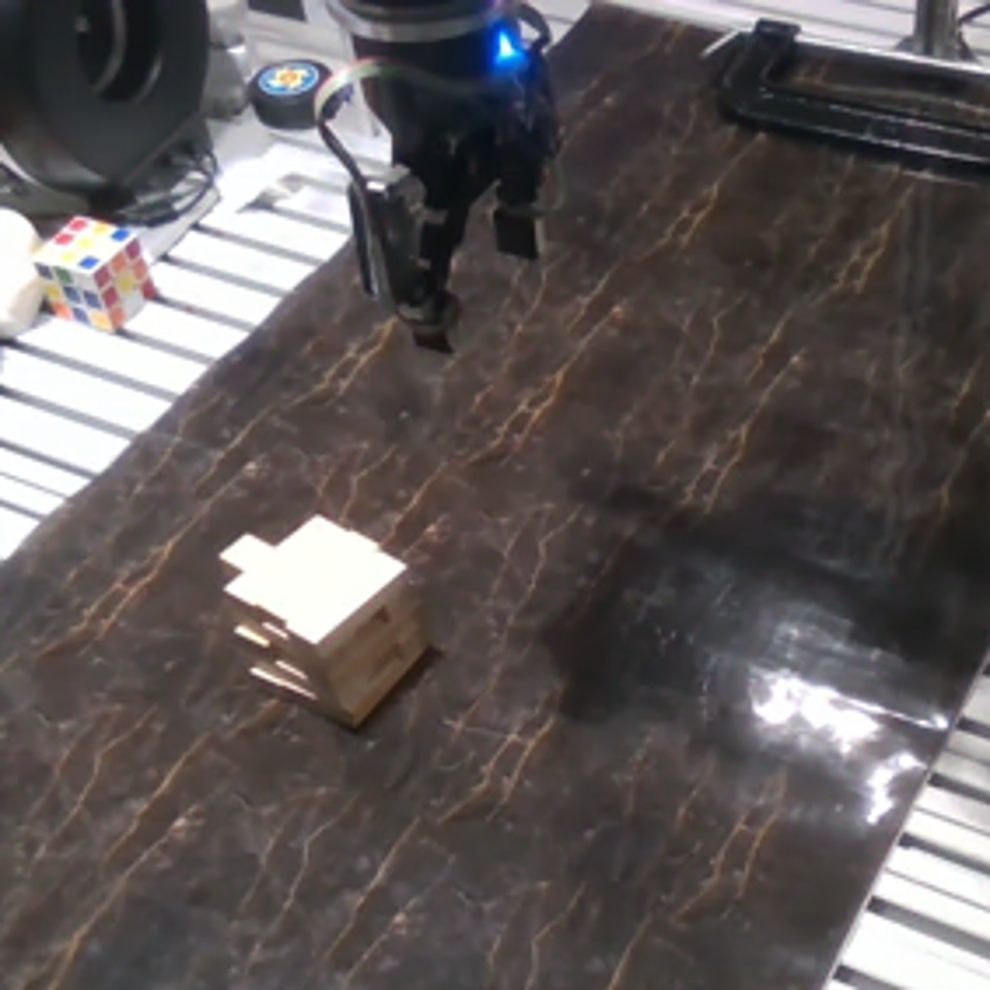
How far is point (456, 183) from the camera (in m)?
0.754
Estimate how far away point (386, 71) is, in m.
0.710
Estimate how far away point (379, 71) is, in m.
0.712
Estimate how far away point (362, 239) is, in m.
0.741
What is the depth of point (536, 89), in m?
0.800
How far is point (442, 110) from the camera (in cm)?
71.7
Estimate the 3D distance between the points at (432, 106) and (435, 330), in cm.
11.7
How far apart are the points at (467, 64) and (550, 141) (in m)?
0.125
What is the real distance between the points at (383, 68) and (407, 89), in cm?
1.4
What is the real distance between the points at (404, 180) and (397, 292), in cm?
5.1
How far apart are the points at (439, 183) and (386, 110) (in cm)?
4.1
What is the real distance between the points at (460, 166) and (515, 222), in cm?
9.6
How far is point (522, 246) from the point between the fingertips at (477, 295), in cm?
4.3
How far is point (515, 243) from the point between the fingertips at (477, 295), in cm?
4.3
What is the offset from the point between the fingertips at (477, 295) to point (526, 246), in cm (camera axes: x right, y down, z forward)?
2.3, -3.0, 2.0
